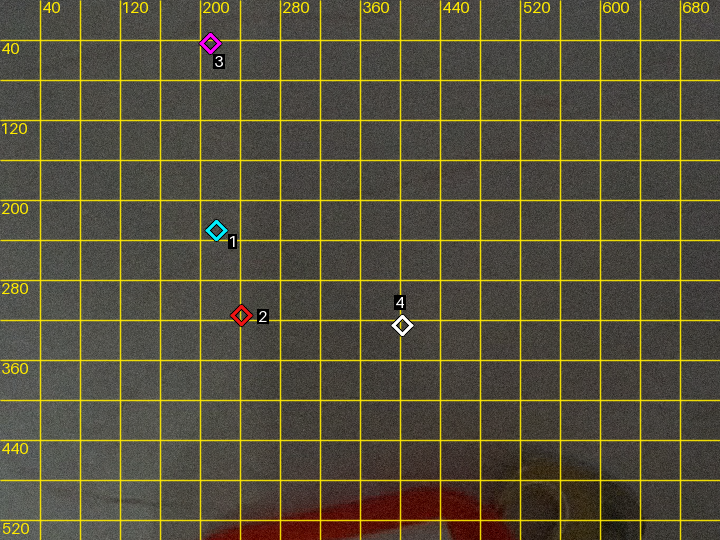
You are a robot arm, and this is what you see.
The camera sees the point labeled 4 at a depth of 0.102 m.
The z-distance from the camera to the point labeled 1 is 0.105 m.
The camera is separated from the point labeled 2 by 0.106 m.
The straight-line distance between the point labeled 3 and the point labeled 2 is 0.032 m.
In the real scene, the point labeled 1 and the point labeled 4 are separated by 0.025 m, point to point.
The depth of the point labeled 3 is 0.101 m.
